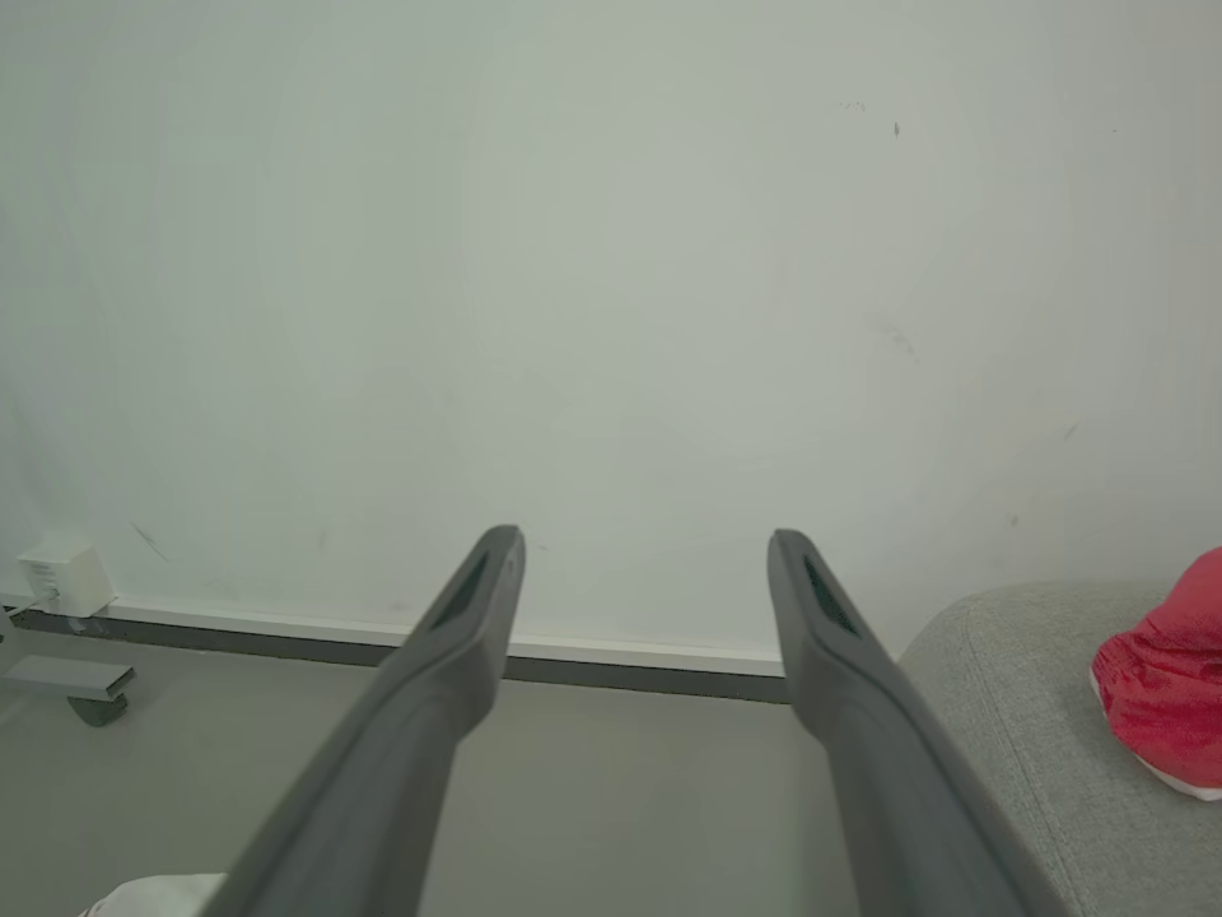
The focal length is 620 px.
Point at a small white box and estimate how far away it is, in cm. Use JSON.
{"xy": [64, 575], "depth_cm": 79.1}
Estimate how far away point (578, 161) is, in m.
0.517
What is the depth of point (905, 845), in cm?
6.0
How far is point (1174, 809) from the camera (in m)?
0.229
